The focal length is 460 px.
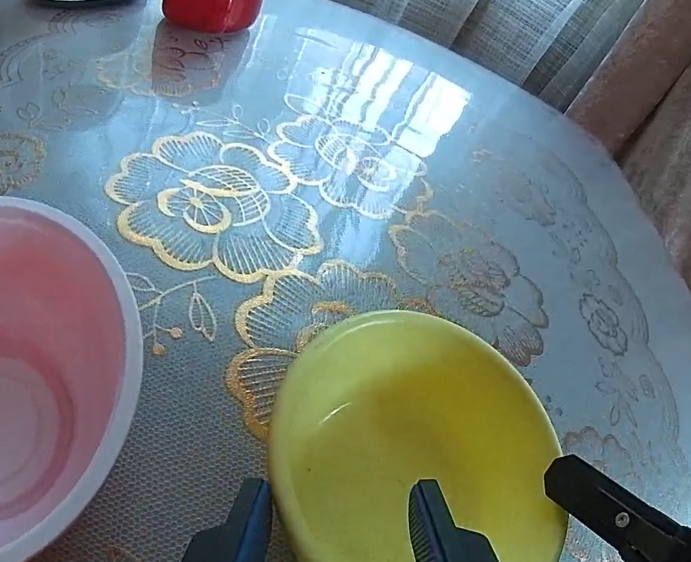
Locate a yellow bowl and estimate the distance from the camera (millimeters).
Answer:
(412, 461), 169 millimeters

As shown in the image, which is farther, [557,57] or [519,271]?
[557,57]

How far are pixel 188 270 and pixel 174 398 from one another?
62mm

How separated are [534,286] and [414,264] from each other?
0.327ft

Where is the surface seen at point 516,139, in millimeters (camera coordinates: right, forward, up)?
(187, 475, 164)

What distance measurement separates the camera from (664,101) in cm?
70.8

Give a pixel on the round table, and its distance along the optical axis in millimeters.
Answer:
(495, 145), 433 millimeters

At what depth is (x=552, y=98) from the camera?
2.831ft

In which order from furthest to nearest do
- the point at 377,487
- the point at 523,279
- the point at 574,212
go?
the point at 574,212
the point at 523,279
the point at 377,487

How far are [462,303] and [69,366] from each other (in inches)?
7.92

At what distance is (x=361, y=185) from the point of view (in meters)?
0.288

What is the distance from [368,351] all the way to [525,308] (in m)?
0.161

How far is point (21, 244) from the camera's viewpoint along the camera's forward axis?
0.122 m

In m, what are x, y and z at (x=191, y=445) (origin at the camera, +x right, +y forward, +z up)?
(-0.055, 0.150, -0.057)

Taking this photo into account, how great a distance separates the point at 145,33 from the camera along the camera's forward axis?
33.0 centimetres

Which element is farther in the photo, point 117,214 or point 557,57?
point 557,57

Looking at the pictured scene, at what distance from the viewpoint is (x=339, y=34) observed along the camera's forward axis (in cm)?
47.2

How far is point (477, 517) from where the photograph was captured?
0.513 feet

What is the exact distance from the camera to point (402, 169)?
0.322m
